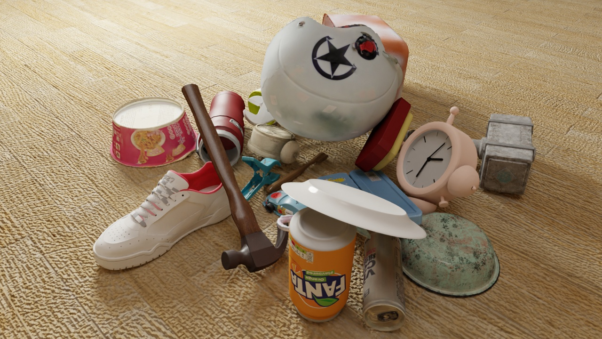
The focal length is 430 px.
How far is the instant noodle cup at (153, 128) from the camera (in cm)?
87.6
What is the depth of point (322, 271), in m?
0.499
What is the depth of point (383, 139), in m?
0.778
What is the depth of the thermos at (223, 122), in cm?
87.8
